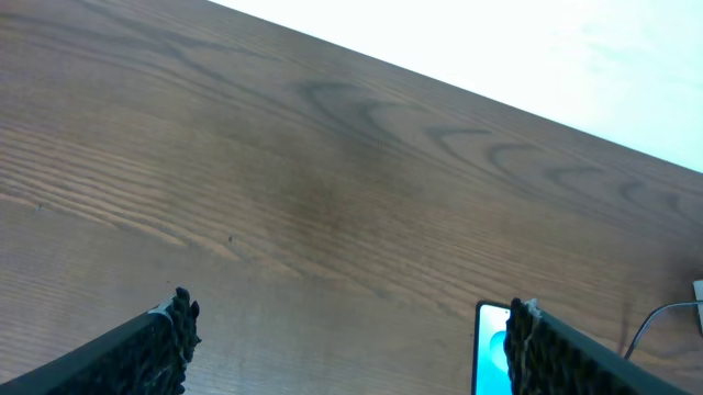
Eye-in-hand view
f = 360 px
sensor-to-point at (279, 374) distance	15 in
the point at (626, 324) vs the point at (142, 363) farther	the point at (626, 324)
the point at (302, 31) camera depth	21 in
